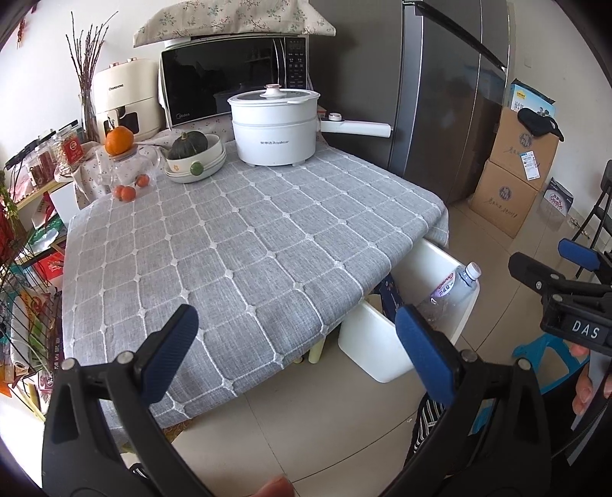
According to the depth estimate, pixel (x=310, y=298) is 29.3 cm from the camera.
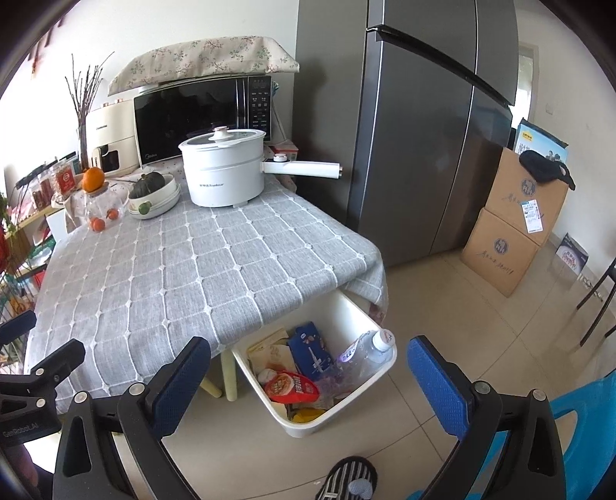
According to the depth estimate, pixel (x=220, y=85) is 51.9 cm from the camera.
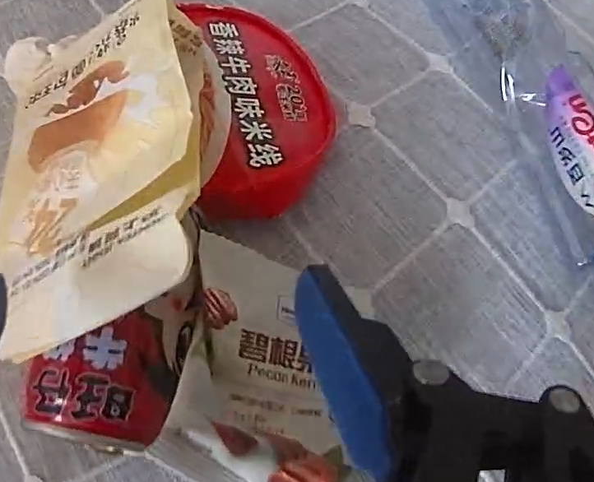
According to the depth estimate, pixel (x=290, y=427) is 15.1 cm from the camera.
